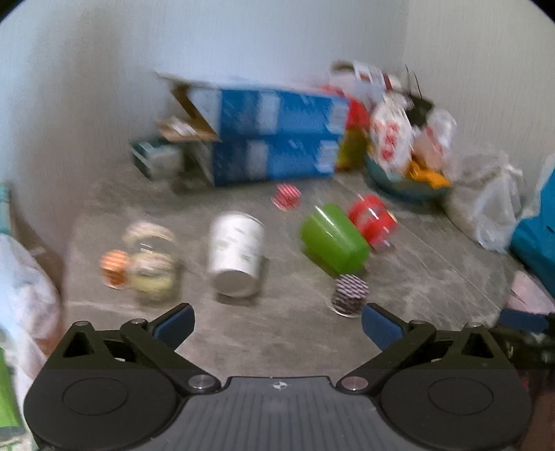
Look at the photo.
### To shift a zoomed-in viewing window from the white paper cup located at <236, 233> over to the green cup located at <330, 237>, would the window move right or left?
Options: right | left
right

### If the two objects switched spots, which would shift right in the camera's view, the green cup located at <330, 237> or the white paper cup located at <236, 233>?
Options: the white paper cup | the green cup
the white paper cup

